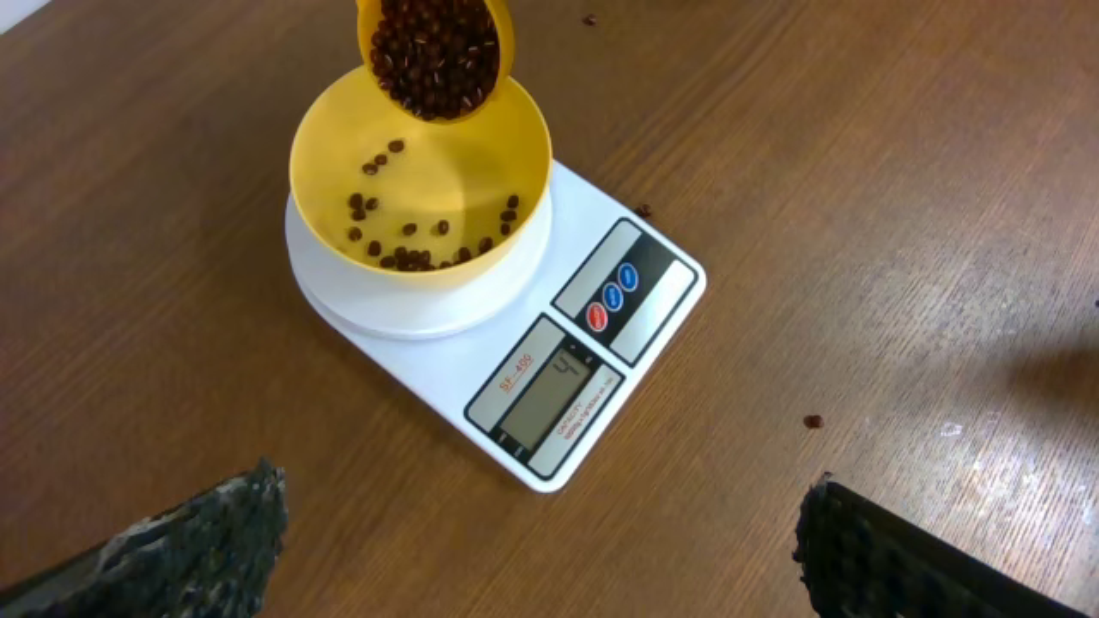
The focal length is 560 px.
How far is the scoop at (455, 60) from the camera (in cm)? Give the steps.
Real size ≈ 5.9 cm
Opposite edges: (364, 60), (512, 60)
Apparent size = 512 - 364 = 148 px
Depth = focal length * real size / apparent size = 560 * 5.9 / 148 = 22.3 cm
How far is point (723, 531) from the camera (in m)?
0.285
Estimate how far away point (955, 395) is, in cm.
31.0
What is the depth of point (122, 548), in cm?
6.6
